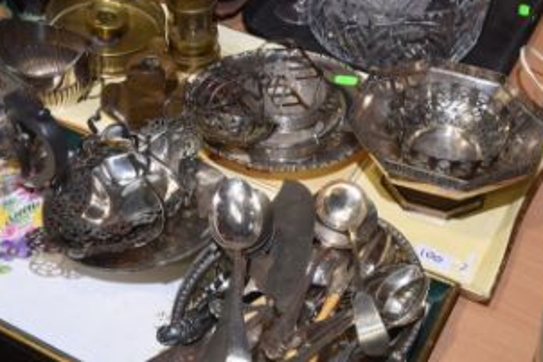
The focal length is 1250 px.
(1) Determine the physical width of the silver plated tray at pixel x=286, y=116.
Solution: Around 0.6 feet.
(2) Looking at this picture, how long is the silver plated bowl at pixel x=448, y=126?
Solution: Around 0.7 feet.
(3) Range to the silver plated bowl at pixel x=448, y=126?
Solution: Around 4.5 feet.
